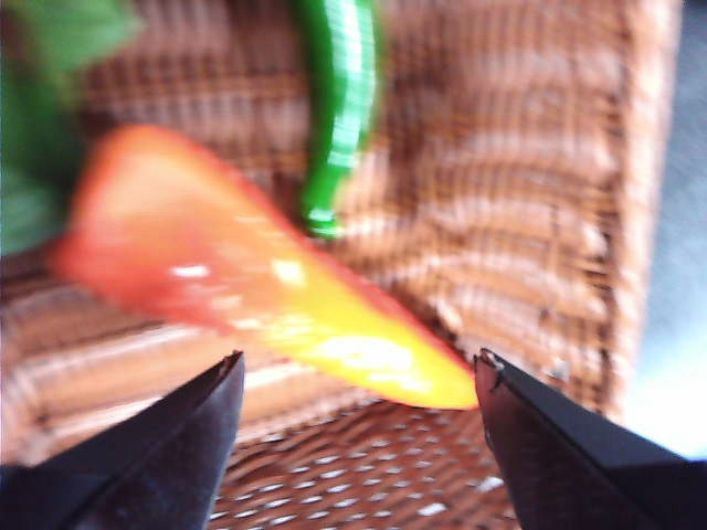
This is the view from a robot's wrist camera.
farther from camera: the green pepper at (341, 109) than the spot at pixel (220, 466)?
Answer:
Yes
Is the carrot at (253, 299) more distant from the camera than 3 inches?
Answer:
Yes
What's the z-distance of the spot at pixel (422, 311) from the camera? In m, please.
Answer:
Approx. 0.184 metres
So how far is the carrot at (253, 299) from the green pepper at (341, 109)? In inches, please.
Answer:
Approx. 2.1 inches
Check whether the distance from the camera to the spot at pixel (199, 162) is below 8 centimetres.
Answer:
No
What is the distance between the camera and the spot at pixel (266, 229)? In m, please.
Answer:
Approx. 0.121 metres
